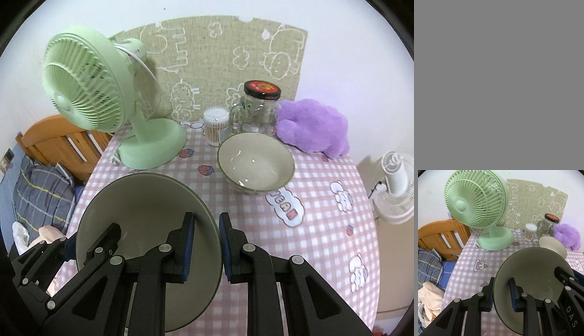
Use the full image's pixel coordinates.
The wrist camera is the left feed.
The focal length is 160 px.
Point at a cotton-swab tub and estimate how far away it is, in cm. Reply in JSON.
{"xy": [216, 126], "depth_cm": 31.1}
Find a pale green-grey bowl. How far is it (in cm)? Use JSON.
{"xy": [144, 207], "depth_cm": 14.0}
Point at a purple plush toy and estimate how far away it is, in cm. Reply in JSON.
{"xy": [313, 126], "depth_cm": 28.7}
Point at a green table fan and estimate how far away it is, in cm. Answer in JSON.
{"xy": [103, 103], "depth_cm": 15.9}
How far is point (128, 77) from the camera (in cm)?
15.4
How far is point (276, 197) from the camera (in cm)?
27.2
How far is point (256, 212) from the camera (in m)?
0.259
